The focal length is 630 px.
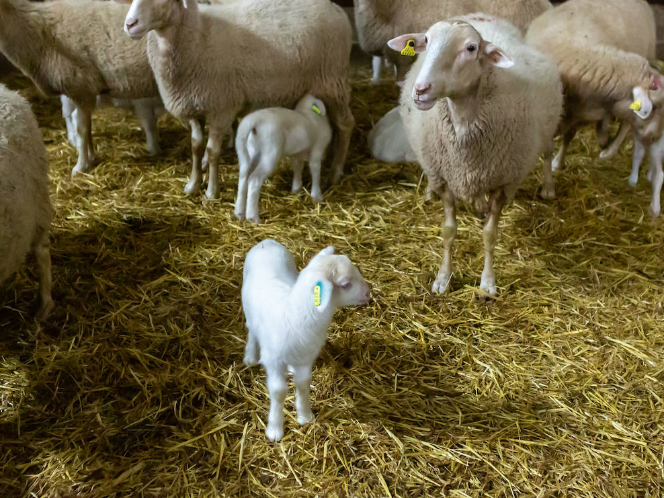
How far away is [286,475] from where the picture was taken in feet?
9.14

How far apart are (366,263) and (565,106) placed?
7.28 feet

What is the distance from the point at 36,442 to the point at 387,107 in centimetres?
486

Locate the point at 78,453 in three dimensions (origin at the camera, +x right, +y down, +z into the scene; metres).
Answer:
(-1.15, 0.93, 2.84)

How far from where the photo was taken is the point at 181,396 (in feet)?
10.4

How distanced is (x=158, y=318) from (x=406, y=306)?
4.91 ft

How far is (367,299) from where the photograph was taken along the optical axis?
2.62m

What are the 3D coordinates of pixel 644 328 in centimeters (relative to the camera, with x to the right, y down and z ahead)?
(187, 48, 380)

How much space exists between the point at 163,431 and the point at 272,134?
2.31 meters

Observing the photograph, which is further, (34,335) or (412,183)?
(412,183)

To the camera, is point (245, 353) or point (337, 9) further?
point (337, 9)

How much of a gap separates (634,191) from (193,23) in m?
3.85

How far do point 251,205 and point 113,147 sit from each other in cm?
197

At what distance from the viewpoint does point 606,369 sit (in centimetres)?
347

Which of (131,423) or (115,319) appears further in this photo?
(115,319)

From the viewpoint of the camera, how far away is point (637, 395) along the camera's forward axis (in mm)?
3319

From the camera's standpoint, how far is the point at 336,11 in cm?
533

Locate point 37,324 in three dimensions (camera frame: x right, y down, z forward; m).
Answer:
(-1.69, 0.43, 3.58)

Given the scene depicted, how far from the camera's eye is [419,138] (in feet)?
12.8

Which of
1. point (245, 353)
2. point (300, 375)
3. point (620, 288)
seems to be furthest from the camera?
point (620, 288)

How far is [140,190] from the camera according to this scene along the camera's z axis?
16.8ft

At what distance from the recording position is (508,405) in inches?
127

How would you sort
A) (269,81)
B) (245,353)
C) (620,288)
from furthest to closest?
1. (269,81)
2. (620,288)
3. (245,353)
